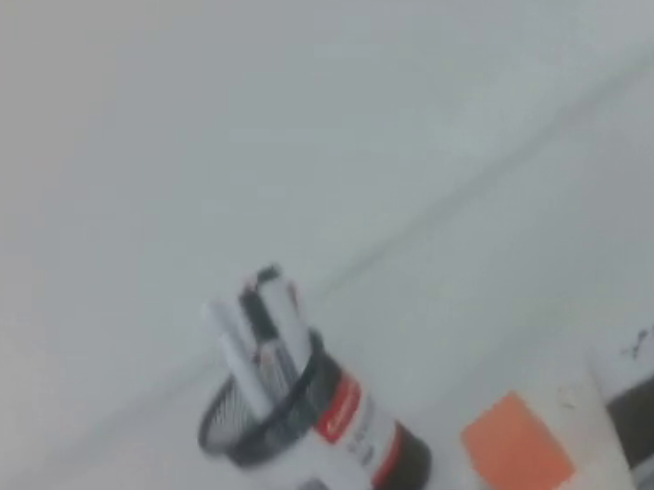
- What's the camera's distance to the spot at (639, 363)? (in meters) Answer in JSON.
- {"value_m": 0.510}
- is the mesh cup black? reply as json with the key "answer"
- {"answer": "yes"}
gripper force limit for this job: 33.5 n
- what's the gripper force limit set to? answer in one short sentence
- the gripper force limit is 33.5 n.
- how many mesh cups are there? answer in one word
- one
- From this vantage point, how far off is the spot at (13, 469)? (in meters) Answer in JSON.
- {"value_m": 1.014}
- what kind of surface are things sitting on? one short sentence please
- they're on a plain, pale white or grey surface.
